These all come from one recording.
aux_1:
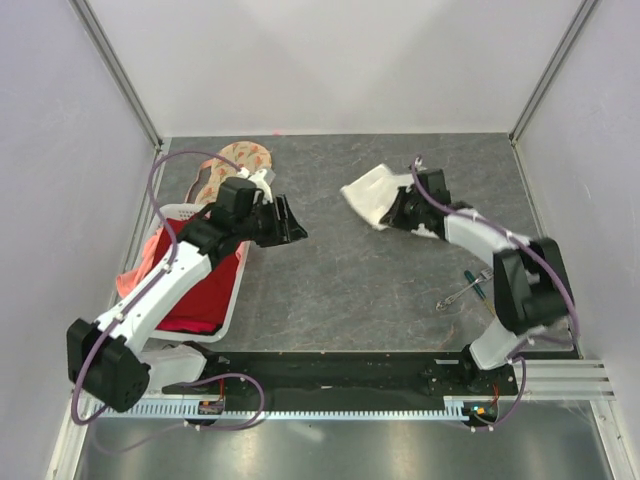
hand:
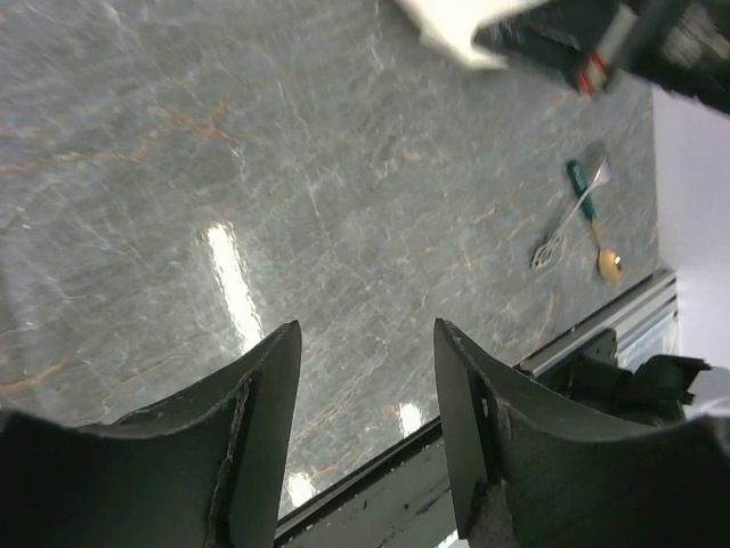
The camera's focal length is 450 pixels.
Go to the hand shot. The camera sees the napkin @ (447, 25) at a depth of 36.7 cm.
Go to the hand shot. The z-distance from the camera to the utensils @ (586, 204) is 54.4 cm.
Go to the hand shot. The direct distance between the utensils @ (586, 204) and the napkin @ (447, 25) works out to 29.4 cm.
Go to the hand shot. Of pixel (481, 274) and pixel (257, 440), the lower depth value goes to pixel (257, 440).
